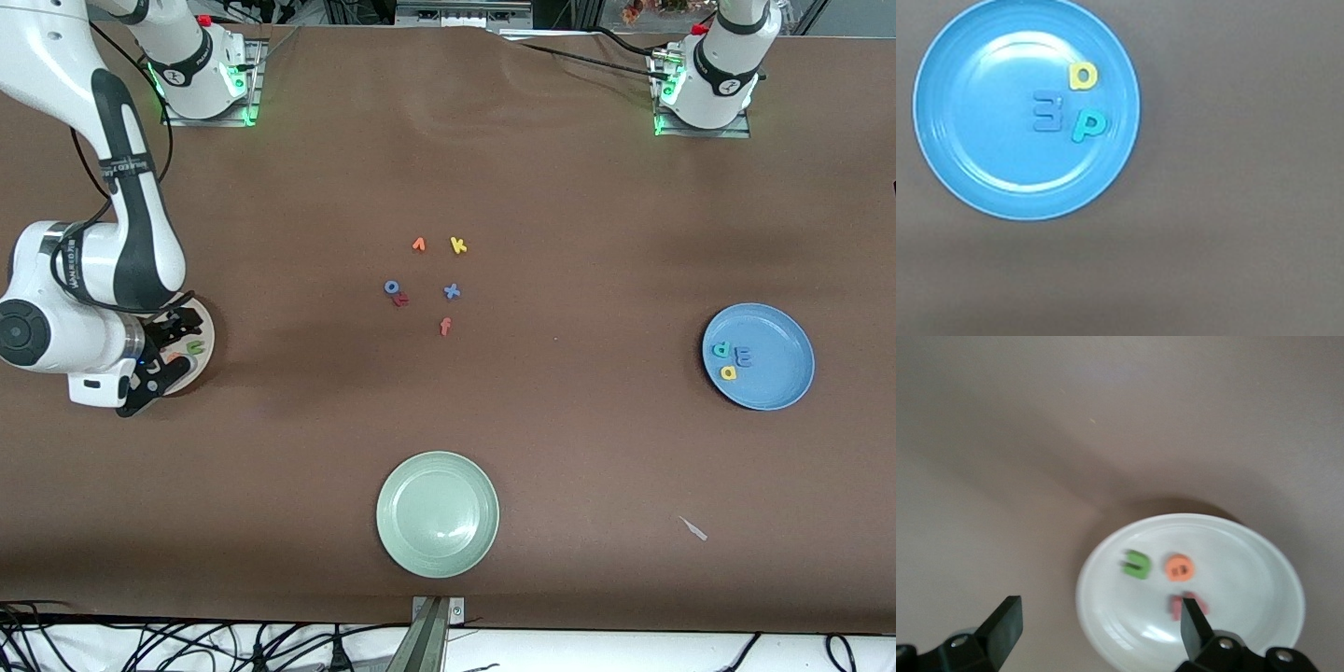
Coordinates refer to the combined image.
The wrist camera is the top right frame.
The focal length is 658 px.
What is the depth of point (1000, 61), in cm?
57.8
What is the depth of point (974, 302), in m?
0.622
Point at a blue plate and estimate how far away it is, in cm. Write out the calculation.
Pixel: (987, 127)
Opposite edges: (913, 107), (1140, 107)
Apparent span = 1140 − 913 = 227 px
Physical span ≈ 19.7 cm
Depth = focal length × physical span ÷ apparent span = 658 × 19.7 ÷ 227 = 57.1 cm
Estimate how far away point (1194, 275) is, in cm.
61.9
